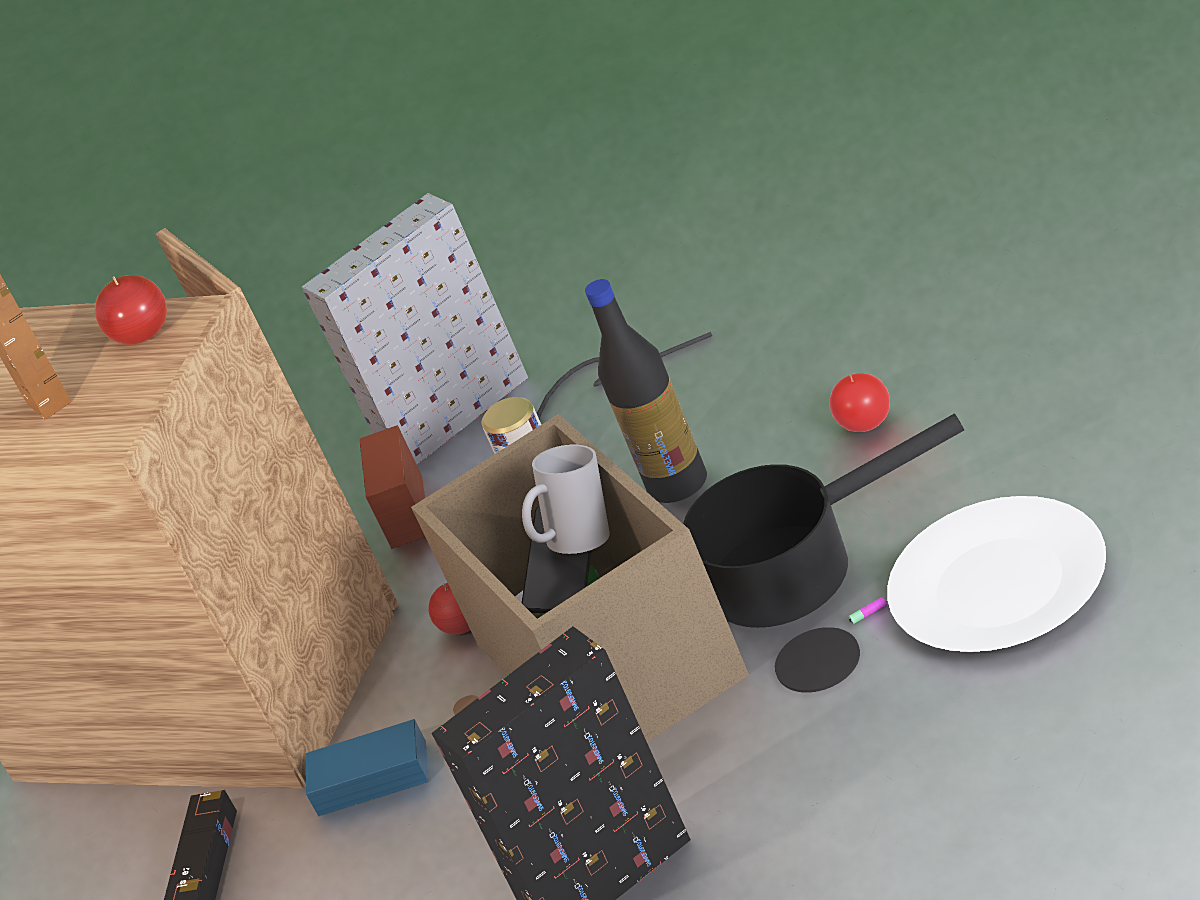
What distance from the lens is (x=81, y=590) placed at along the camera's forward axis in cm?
325.8

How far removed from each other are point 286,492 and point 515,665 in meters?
0.325

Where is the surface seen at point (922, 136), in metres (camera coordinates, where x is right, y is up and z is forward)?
(0.430, 0.418, 3.977)

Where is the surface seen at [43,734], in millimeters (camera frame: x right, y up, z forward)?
(-648, -331, 3471)

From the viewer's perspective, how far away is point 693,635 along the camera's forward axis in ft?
10.561

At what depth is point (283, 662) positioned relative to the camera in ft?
10.971

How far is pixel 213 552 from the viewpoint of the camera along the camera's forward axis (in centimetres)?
322.5

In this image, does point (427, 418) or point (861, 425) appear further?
point (427, 418)

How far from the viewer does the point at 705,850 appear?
309.9 cm

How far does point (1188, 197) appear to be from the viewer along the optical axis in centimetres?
368.4

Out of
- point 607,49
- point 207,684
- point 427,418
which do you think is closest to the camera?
point 207,684

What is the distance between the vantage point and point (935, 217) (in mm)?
3826

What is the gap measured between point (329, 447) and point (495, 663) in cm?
55.6

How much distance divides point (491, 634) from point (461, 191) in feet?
3.528

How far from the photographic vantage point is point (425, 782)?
10.888 feet

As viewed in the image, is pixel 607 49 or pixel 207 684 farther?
pixel 607 49

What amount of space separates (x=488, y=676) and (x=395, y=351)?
1.604ft
